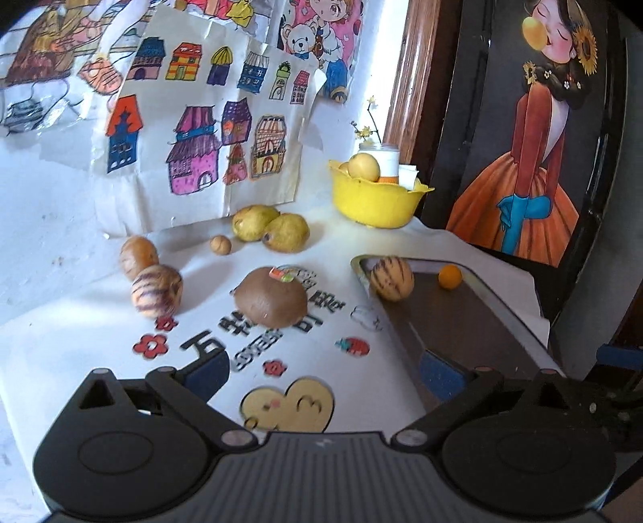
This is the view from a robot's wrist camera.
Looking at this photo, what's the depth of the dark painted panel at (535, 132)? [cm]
70.8 cm
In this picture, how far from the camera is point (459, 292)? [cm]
39.1 cm
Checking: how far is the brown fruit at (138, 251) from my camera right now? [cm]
26.2 cm
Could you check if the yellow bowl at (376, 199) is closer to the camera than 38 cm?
no
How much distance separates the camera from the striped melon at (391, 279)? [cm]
32.2 cm
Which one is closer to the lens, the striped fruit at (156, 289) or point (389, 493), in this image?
point (389, 493)
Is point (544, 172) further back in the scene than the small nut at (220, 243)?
yes
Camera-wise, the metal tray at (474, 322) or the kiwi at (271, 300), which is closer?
the kiwi
